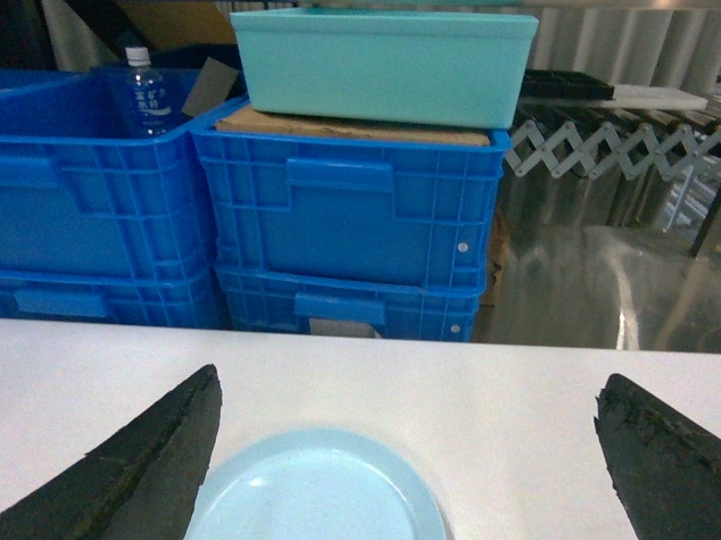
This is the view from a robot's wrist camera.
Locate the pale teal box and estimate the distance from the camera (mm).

[384, 65], 470 mm

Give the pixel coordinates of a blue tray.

[317, 492]

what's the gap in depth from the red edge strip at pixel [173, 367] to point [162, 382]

I don't see a red edge strip.

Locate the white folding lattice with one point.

[612, 151]

